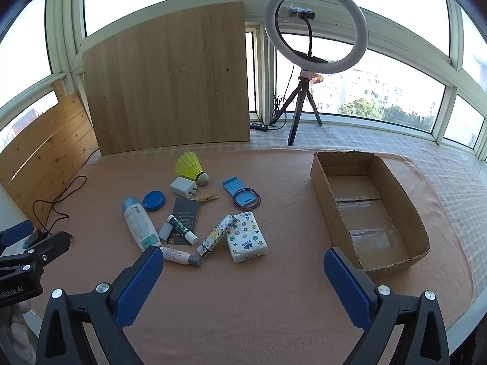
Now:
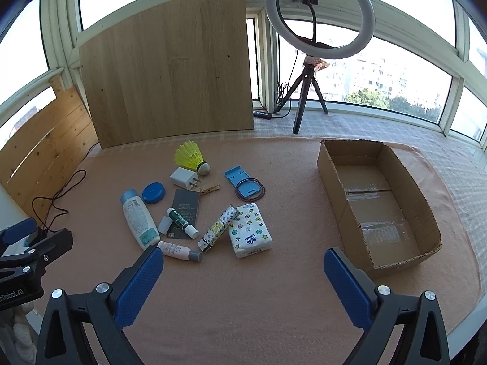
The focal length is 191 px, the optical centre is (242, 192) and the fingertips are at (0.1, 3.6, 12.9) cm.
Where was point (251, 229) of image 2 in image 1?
[247, 235]
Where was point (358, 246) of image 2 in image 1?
[350, 251]
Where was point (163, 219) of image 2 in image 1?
[164, 226]
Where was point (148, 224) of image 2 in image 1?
[150, 230]
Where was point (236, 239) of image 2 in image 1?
[233, 245]
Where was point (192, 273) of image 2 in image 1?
[191, 277]
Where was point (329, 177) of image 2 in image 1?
[321, 187]
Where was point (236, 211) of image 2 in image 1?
[234, 219]
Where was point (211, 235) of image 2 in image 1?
[210, 241]
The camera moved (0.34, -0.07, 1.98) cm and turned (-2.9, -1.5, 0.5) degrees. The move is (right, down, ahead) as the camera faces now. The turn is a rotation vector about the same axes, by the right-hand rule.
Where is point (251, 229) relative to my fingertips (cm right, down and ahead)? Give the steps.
Same point in image 1: (247, 235)
Lens distortion: small
Corrected for the turn = (247, 235) rotated by (2.9, 1.5, -0.5) degrees = (252, 225)
Disparity in y = 225 - 229 = -4 px, too small to triangulate
Depth by eye ≈ 26.6 cm
Right of the camera = (x - centre x) * depth / focal length = (251 - 242) * 26.6 / 191 = 1.3 cm
Down from the camera = (y - centre y) * depth / focal length = (229 - 192) * 26.6 / 191 = 5.2 cm
From the fingertips = (right, down, depth) - fingertips = (1.3, 5.2, 26.6) - (0.1, 3.6, 12.9) = (1.2, 1.6, 13.7) cm
Would the fingertips close on that exact spot? no
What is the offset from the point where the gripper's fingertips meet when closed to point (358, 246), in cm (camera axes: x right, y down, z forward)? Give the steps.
Same point in image 1: (350, 251)
Lens distortion: too large to triangulate
Depth by eye ≈ 20.6 cm
Right of the camera ≈ 14.9 cm
Down from the camera ≈ 6.9 cm
From the fingertips = (right, down, depth) - fingertips = (14.9, 6.9, 20.6) - (0.1, 3.6, 12.9) = (14.8, 3.3, 7.7) cm
Would the fingertips close on that exact spot? no
